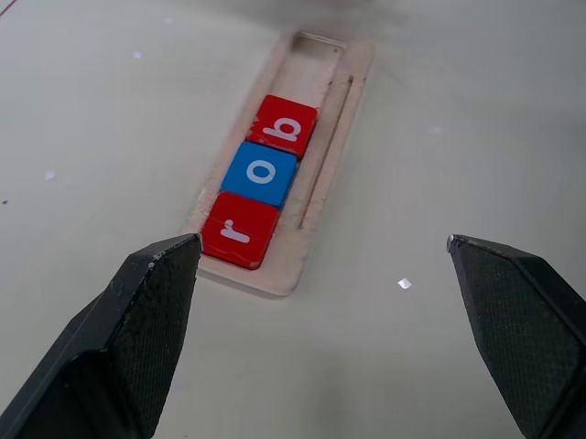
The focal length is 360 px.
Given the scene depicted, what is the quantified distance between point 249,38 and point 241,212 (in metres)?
0.129

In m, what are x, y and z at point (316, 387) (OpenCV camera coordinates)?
(0.009, 0.068, 0.147)

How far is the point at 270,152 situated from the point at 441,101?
11.0 cm

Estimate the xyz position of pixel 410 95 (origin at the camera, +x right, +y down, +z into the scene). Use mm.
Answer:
(70, -76, 216)

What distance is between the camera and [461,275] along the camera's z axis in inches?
3.78

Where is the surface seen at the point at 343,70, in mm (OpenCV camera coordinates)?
(31, -92, 220)

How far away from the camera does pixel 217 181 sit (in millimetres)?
182

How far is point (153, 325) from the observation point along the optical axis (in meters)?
0.069

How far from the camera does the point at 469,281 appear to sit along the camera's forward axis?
3.62 inches

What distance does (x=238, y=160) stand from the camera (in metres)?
0.183

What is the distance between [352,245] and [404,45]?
0.480 feet

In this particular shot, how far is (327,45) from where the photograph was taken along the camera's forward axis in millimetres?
229

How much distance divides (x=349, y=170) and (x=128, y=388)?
154 mm

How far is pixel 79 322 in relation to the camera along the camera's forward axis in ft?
0.200

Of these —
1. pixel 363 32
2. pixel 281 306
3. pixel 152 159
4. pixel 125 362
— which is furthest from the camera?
pixel 363 32

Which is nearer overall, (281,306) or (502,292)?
(502,292)

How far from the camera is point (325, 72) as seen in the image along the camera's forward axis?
219 millimetres

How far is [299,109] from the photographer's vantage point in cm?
19.9

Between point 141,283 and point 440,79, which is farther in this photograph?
point 440,79

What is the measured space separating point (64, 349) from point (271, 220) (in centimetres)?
11.8

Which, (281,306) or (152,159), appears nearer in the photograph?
(281,306)

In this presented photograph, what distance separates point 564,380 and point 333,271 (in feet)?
0.367

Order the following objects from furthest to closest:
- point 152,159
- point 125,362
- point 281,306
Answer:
point 152,159
point 281,306
point 125,362
